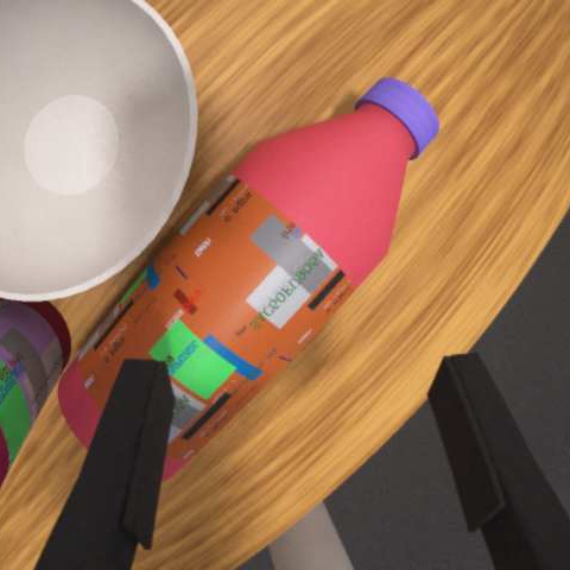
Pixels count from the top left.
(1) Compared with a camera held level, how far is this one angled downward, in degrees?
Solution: around 70°
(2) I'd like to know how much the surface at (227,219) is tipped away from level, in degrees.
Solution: around 50°
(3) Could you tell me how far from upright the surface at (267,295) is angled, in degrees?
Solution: around 87°
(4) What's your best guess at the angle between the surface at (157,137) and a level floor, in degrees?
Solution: around 55°
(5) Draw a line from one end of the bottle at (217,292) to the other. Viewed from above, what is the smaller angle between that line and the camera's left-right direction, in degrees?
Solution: around 46°
